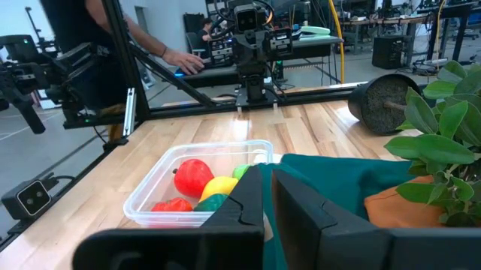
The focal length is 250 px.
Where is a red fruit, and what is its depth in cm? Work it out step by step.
Location: (194, 175)
Endpoints: (181, 192), (202, 162)
Apparent size = sqrt((202 - 181)^2 + (192 - 162)^2) = 37 px
True size ≈ 5.4 cm
Depth = focal length * true size / apparent size = 250 * 5.4 / 37 = 36.5 cm
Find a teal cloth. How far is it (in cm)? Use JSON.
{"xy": [346, 179], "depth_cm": 35.7}
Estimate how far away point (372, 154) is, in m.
0.44
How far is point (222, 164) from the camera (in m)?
0.40
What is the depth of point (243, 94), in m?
0.80
